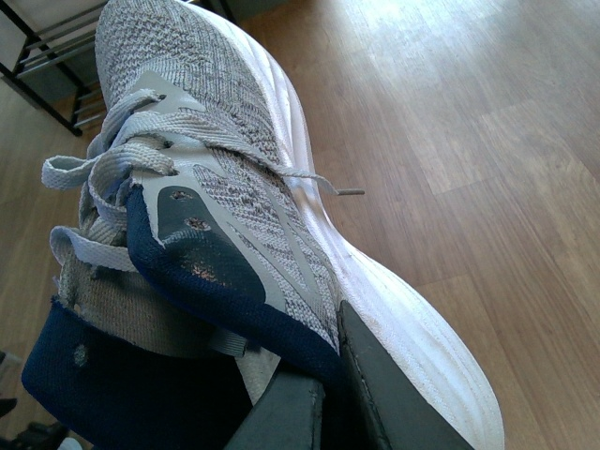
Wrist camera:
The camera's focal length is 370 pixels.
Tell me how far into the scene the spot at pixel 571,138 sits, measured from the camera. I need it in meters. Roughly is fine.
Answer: ~0.61 meters
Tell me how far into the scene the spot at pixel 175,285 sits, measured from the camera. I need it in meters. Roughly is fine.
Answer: ~0.07 meters
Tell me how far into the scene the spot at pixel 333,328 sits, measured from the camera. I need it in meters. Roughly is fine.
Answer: ~0.08 meters
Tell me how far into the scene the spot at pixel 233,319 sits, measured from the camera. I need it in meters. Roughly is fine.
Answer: ~0.07 meters
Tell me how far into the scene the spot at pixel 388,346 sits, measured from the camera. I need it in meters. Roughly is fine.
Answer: ~0.12 meters
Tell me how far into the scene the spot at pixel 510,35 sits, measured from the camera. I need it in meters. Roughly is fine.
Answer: ~0.74 meters
